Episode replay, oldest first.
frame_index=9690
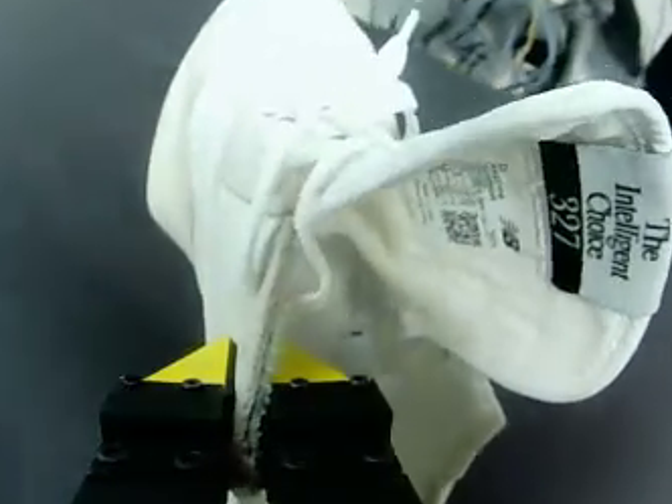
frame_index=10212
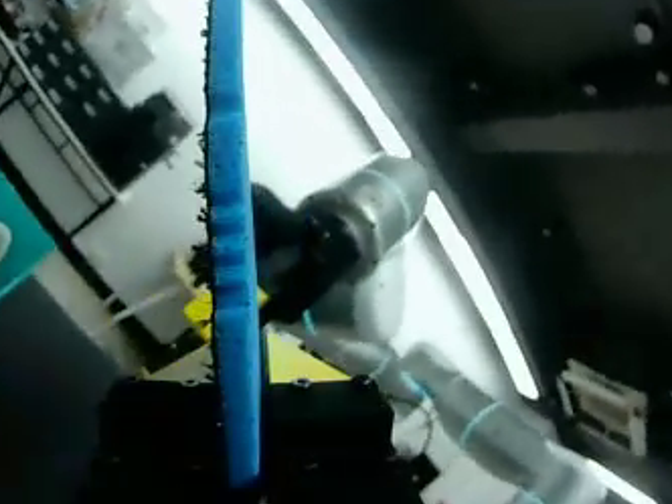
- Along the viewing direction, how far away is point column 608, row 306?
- 339.9 cm.
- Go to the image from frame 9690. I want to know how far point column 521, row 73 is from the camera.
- 97.3 cm.
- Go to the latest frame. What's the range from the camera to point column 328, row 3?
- 277.4 cm.
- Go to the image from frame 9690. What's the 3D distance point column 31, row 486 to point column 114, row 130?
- 27.8 cm.
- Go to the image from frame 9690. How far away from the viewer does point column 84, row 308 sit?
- 24.6 cm.
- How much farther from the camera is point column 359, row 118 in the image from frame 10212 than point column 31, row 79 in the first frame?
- 312.1 cm.
